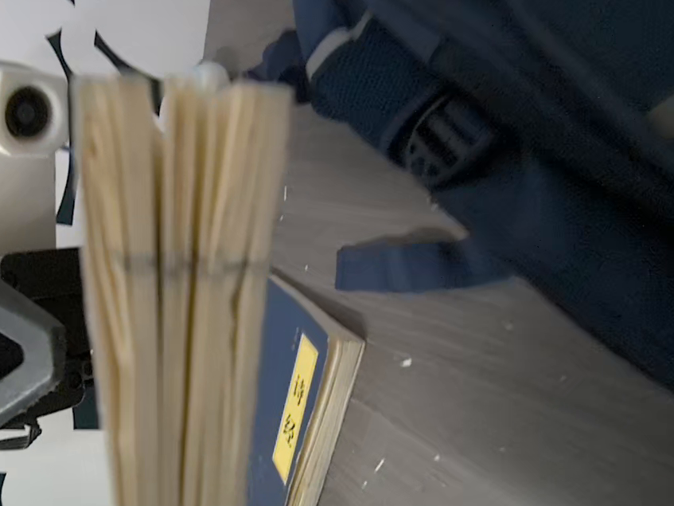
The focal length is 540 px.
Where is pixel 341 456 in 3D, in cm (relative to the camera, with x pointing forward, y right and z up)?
(33.6, 0.1, -11.8)

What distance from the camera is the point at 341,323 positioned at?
35.2 cm

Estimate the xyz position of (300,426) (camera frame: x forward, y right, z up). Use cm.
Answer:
(34.4, -2.5, -10.4)

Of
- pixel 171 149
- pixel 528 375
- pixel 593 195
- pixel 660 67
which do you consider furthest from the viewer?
pixel 528 375

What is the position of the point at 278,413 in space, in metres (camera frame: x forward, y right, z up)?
(0.381, -0.043, -0.108)

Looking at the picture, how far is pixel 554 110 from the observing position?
0.193m

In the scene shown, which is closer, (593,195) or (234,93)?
(234,93)

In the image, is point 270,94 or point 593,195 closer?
point 270,94

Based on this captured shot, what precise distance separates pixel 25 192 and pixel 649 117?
20.5cm

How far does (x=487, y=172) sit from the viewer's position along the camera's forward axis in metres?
0.220

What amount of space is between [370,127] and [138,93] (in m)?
0.213

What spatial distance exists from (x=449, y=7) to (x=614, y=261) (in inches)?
4.36

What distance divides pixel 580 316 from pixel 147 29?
1.981 feet

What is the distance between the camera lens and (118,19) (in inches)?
24.10

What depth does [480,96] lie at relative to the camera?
8.61 inches

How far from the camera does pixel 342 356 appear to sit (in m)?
0.325

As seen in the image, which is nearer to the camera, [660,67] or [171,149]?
[171,149]

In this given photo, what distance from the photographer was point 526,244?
19.2 centimetres

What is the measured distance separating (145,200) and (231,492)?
35 mm

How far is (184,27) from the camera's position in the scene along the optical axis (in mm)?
651

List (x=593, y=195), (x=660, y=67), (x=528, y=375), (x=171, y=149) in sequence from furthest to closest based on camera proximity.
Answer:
(x=528, y=375) → (x=593, y=195) → (x=660, y=67) → (x=171, y=149)

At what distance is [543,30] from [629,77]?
33 millimetres

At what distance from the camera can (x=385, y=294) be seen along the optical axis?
1.062ft
